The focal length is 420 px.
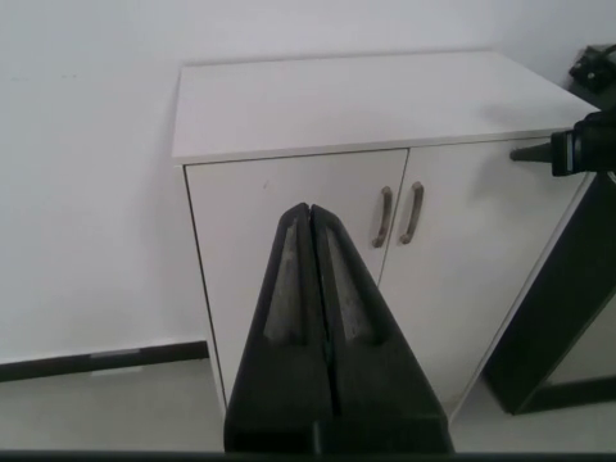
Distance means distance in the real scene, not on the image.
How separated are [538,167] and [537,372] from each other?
0.618m

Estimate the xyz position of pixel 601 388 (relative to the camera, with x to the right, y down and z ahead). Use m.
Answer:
(0.720, 0.389, 1.074)

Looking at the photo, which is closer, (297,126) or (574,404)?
(297,126)

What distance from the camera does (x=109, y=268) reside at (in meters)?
0.877

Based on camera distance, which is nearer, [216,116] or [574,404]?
[216,116]

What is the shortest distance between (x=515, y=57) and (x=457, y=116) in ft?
1.056

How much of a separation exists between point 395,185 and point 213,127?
0.781 ft

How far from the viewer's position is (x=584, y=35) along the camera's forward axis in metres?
0.761

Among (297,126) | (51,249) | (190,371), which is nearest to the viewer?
(297,126)

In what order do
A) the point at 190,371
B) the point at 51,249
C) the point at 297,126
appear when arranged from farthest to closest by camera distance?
the point at 190,371
the point at 51,249
the point at 297,126

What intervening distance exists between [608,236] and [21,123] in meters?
1.019

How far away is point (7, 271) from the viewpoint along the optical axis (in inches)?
32.58

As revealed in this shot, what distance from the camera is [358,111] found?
548mm

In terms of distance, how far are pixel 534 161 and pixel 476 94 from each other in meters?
0.131

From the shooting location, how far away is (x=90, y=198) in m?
0.759

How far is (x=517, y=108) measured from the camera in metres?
0.571

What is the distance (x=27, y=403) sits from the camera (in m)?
1.003

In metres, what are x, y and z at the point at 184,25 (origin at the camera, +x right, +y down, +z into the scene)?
(-0.186, -0.308, 0.613)

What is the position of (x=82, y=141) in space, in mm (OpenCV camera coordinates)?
(-386, -153, 688)

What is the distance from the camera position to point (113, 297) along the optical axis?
0.934 metres

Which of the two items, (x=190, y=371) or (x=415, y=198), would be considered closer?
(x=415, y=198)

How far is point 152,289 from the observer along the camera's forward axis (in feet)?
3.092

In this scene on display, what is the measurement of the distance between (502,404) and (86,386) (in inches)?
42.77
